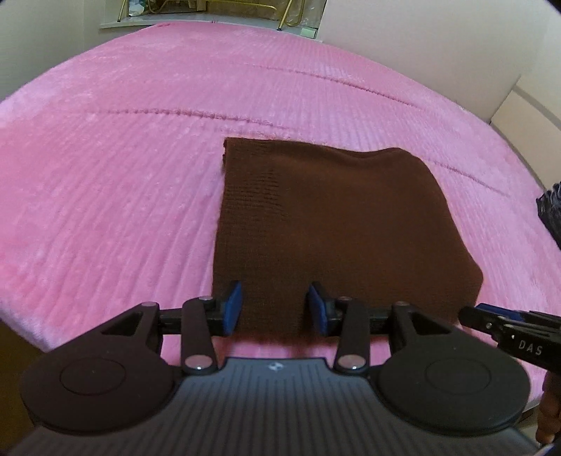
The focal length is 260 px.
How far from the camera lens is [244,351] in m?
0.164

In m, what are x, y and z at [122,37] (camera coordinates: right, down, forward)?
(-0.630, -0.773, 0.696)

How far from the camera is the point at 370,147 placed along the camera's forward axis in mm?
409

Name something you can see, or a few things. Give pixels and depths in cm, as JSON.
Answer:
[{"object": "pink bed cover", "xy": [105, 175], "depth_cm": 25.3}, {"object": "dark brown knitted garment", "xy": [326, 225], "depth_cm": 22.0}]

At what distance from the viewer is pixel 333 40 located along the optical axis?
3.358ft

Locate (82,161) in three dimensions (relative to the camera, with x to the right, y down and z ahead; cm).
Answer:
(-25.3, -8.7, 25.8)

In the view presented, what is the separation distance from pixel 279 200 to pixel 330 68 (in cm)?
69.0

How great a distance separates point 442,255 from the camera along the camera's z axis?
0.219 m

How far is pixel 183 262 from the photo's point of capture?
0.699 feet

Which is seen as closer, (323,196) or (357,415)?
(357,415)

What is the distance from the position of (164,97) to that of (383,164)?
377 millimetres

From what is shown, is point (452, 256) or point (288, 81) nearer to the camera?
point (452, 256)

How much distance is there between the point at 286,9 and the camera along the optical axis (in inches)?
43.42

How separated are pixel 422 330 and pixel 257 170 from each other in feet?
0.661

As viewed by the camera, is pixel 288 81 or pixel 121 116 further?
pixel 288 81

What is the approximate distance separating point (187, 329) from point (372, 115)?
1.881 ft

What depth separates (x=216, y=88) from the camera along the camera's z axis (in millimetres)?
442

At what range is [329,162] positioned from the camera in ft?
0.959
